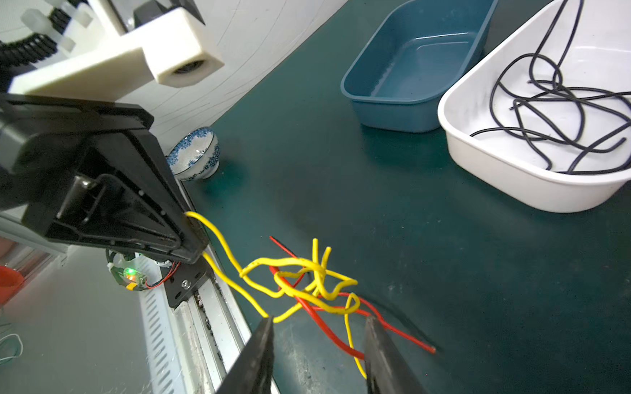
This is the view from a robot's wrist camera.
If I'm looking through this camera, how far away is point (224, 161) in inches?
20.2 inches

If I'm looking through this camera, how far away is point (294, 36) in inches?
27.4 inches

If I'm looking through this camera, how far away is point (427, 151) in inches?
12.4 inches

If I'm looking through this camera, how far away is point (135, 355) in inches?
13.1 inches

